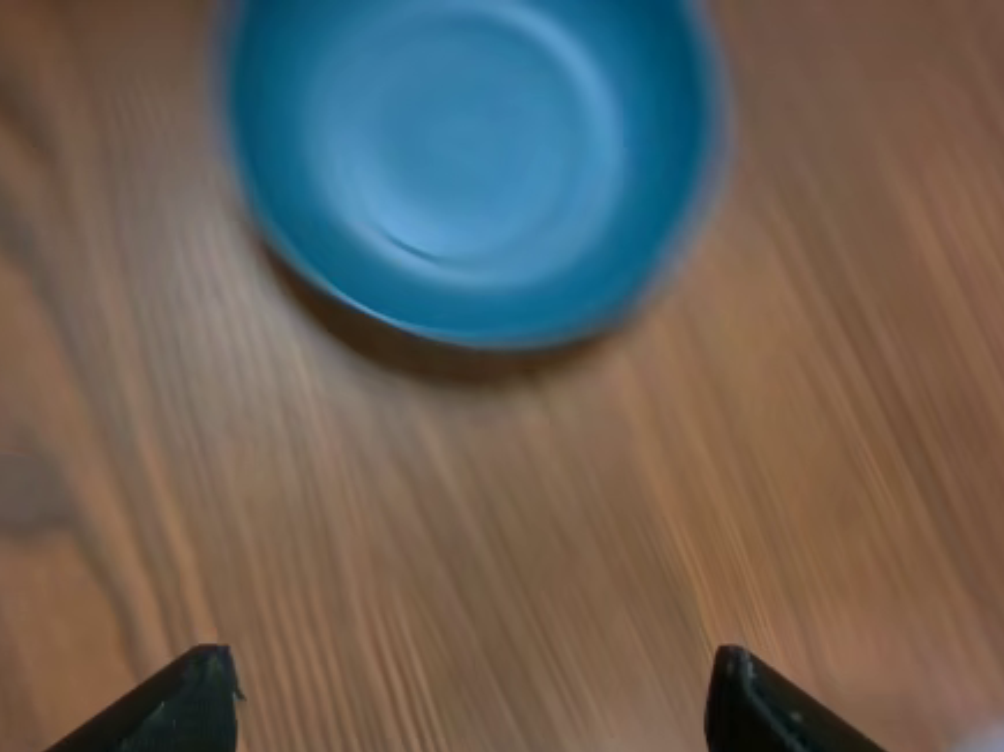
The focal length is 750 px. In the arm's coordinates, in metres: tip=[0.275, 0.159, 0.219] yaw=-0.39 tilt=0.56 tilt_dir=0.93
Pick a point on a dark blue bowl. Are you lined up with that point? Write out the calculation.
Dark blue bowl: pixel (478, 137)
Going straight down, the gripper lands at: (390, 540)
Error right in the image ~ 0.036 m
Error up in the image ~ 0.181 m
Image right, in the arm's axes = (cos(yaw), sin(yaw)) = (cos(-0.39), sin(-0.39)) = (0.925, -0.380)
Image up, in the arm's axes = (-sin(yaw), cos(yaw)) = (0.380, 0.925)
Move = error right * image right + error up * image up = 0.036 * (0.925, -0.380) + 0.181 * (0.380, 0.925) = (0.102, 0.154) m
Target = tip + move = (0.275, 0.159) + (0.102, 0.154) = (0.377, 0.313) m
Length of the move = sqrt(0.102**2 + 0.154**2) = 0.185 m
Lined up (within 0.02 m)? 0.185 >= 0.02, so no
